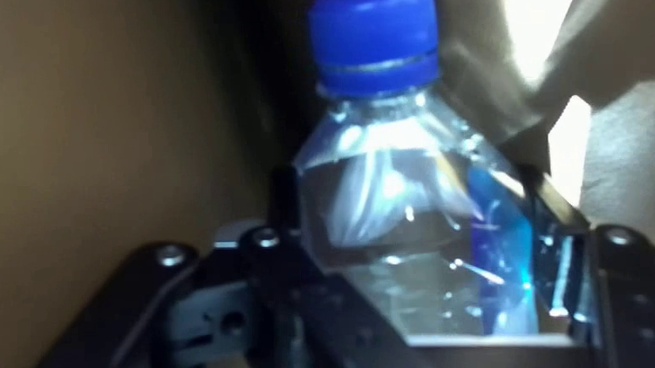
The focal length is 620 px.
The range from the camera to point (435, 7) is 6 inches.
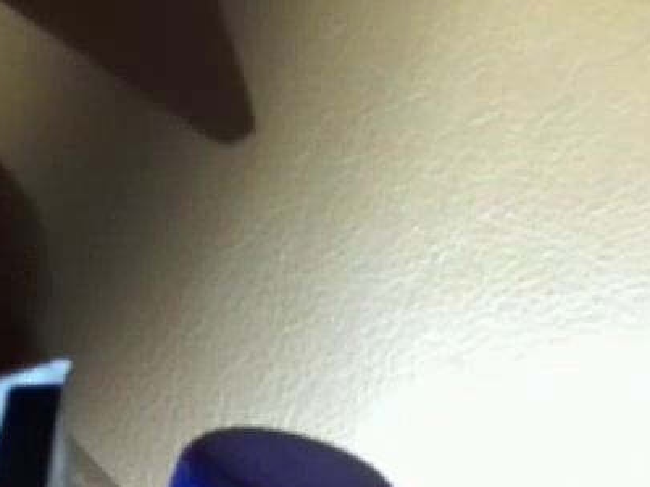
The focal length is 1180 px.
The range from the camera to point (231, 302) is 8 inches.
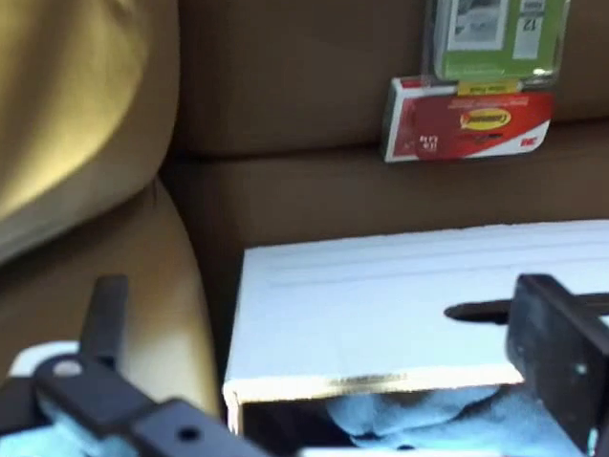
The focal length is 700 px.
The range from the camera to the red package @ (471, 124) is 21 inches.
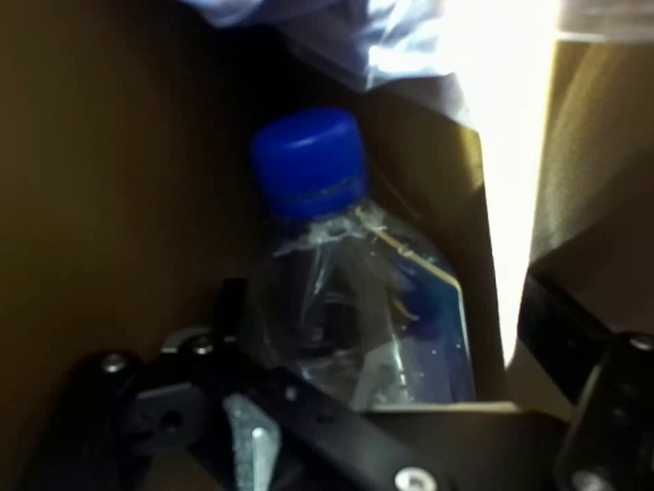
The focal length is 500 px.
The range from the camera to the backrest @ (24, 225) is 4 inches.
